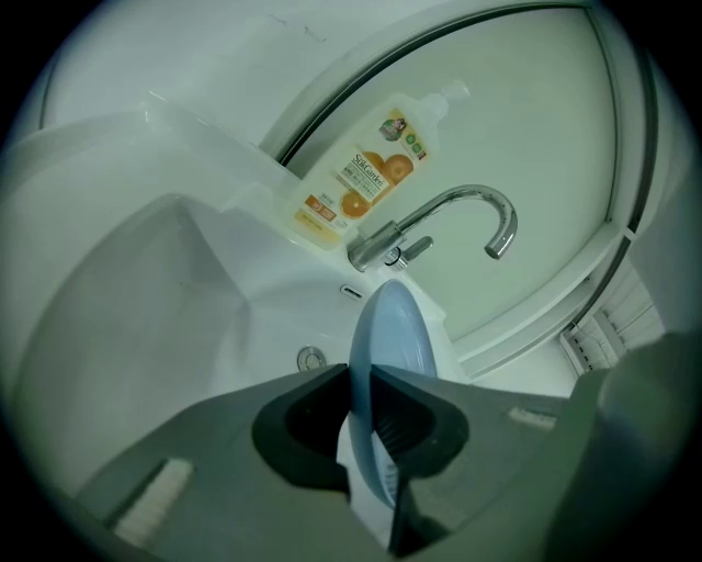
Q: If I drew a straight line from the surface at [265, 269] to the surface at [425, 137], how long would it be? Use inches. Return JSON.
A: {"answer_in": 10.4}
Q: If I drew a straight line from the surface at [287, 225] to the surface at [327, 188], how long would it be? Use inches. Return JSON.
A: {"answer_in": 2.8}
Q: If I drew a straight line from the surface at [342, 200] to the surface at [305, 239], how long would it be? Use inches. Return JSON.
A: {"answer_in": 3.0}
Q: Estimate the distance between the camera and the surface at [425, 137]. Use inches. Return JSON.
A: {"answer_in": 5.8}
